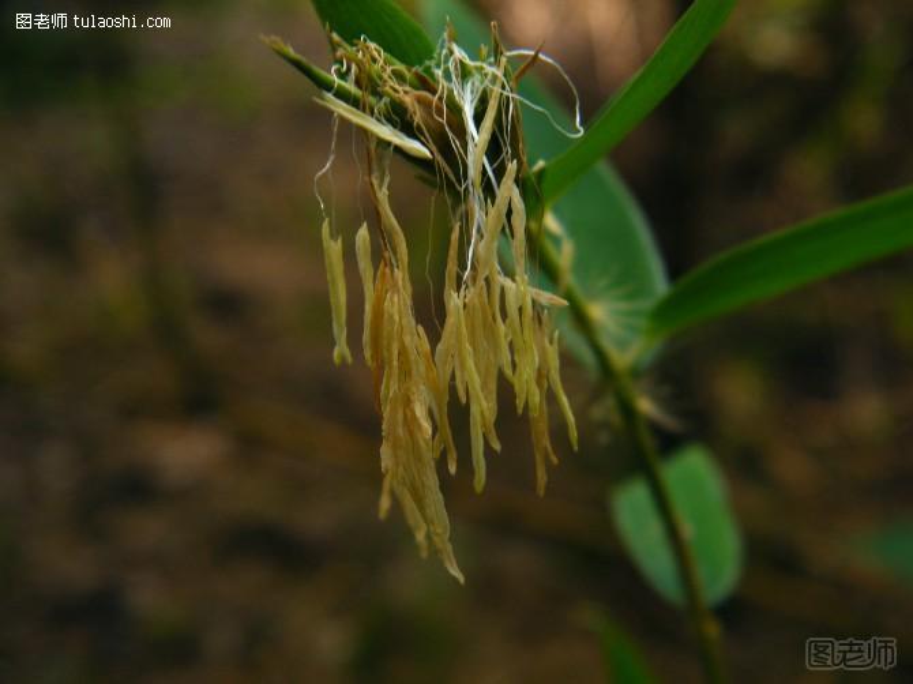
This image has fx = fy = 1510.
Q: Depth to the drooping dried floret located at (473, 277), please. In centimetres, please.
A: 7.7cm
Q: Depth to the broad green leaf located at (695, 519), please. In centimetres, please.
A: 12.2cm
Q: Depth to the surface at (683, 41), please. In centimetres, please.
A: 7.8cm
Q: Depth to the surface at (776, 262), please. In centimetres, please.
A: 9.0cm
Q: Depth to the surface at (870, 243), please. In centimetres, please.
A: 8.7cm
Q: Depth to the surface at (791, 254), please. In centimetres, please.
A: 9.0cm
